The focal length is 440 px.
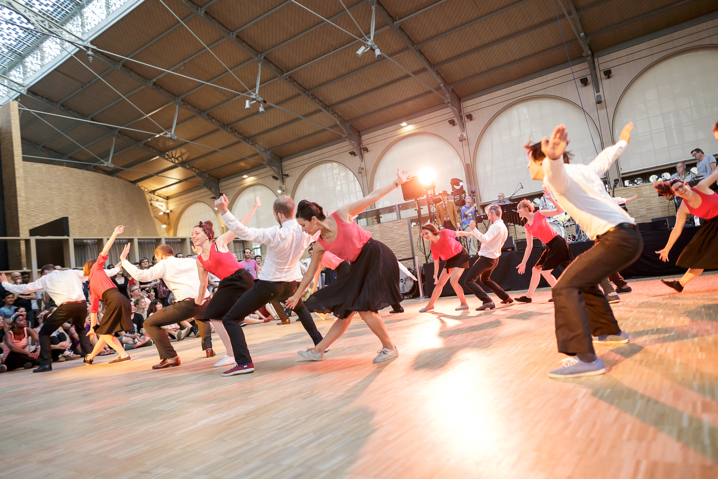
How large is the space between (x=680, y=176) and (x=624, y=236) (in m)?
10.7

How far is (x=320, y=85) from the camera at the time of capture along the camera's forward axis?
51.6 ft

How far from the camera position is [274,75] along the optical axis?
15164 millimetres

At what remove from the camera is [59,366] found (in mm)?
6660

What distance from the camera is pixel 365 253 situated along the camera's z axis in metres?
3.30

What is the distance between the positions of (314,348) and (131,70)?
15.5m

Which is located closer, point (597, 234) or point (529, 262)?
point (597, 234)

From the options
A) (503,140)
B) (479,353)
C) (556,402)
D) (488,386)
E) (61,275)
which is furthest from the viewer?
(503,140)

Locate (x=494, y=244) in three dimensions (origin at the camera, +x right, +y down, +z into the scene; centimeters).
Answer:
(189, 7, 615)

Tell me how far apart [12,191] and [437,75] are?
567 inches

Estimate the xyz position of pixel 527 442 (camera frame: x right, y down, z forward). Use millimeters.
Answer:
(582, 703, 1527)

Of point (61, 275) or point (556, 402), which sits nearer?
point (556, 402)

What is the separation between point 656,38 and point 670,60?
2.58 feet

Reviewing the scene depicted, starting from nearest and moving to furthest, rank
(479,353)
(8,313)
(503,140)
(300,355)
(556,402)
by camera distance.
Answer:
(556,402) < (479,353) < (300,355) < (8,313) < (503,140)

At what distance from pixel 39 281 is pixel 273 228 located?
4576 millimetres

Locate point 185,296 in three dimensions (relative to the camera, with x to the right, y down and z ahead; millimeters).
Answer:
(-1784, 585, 4551)

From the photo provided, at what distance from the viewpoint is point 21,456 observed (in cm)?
213

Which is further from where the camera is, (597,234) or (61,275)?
(61,275)

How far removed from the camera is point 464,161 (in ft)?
52.5

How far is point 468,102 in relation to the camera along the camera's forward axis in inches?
629

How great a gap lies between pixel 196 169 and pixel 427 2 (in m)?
13.9

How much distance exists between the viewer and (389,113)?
55.6 ft

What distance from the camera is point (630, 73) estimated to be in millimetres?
13469
